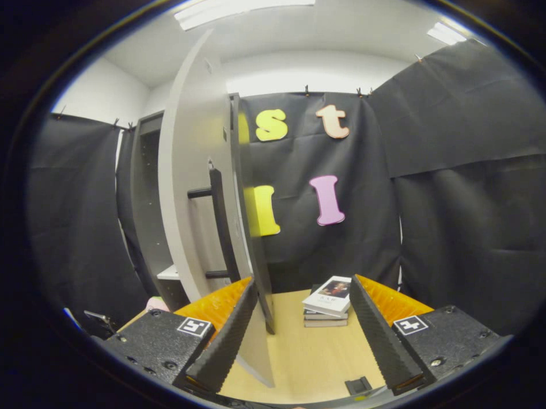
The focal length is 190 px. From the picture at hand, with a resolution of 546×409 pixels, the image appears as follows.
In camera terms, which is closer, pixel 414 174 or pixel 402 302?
pixel 402 302

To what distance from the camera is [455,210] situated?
49.6cm

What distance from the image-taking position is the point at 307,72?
97.6cm

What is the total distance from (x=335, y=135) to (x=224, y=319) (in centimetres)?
105.0

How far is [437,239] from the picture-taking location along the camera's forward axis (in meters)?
0.597

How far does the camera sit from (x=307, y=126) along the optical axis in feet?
3.144

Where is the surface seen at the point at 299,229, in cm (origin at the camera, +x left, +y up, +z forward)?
(-13.7, -14.9, 93.5)

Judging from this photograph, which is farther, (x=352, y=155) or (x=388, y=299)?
(x=352, y=155)

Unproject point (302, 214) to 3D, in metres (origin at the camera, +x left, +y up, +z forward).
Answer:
(-0.149, -0.057, 0.935)

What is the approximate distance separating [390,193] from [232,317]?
1.037 m

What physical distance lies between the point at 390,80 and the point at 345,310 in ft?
4.373

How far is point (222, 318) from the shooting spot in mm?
86

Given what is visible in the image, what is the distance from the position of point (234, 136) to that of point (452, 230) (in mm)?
950

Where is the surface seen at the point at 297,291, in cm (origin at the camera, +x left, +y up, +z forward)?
(-12.5, -56.3, 93.8)

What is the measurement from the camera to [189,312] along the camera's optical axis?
0.086 m

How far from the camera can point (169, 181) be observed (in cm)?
14.7

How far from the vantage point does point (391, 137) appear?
0.802 m

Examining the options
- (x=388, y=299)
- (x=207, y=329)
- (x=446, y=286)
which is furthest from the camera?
(x=446, y=286)

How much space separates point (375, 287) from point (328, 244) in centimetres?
85.8

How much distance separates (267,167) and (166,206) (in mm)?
853

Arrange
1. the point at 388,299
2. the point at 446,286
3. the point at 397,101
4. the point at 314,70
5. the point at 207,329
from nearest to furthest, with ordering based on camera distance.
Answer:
the point at 207,329
the point at 388,299
the point at 446,286
the point at 397,101
the point at 314,70

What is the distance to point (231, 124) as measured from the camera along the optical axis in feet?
1.517

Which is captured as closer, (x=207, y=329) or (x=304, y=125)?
(x=207, y=329)
